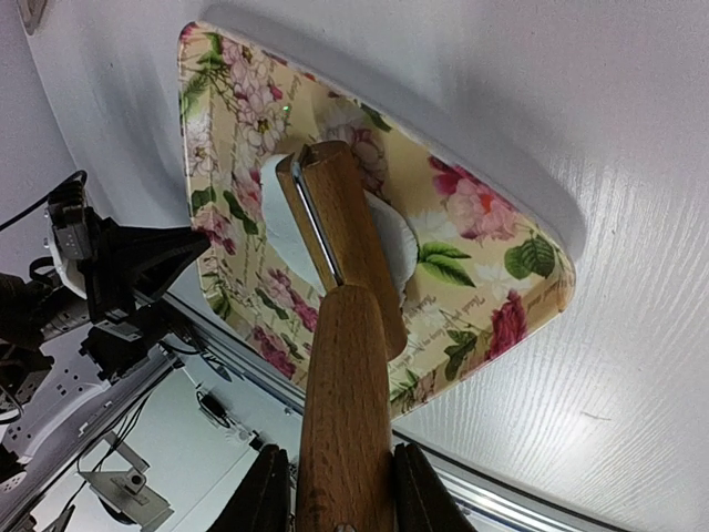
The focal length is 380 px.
What depth would a depth sensor at the camera report for the surface at [656, 355]? [centimetres] No need to be exact. 12 cm
how far away is the surface at [569, 484] from the camera in this shot
[centimetres] No need to be exact. 22 cm
Please verify whether the lens is less than 60 cm from the surface at [430, 457]. Return a boolean. true
What's the camera depth reading for the surface at [447, 192]? [centimetres] No need to be exact. 14 cm
Am I right that the surface at [237, 21] is closer to the camera than the surface at [95, 126], or not? Return a boolean. true
does the camera sit more than 24 cm from the surface at [605, 196]
Return a boolean. false
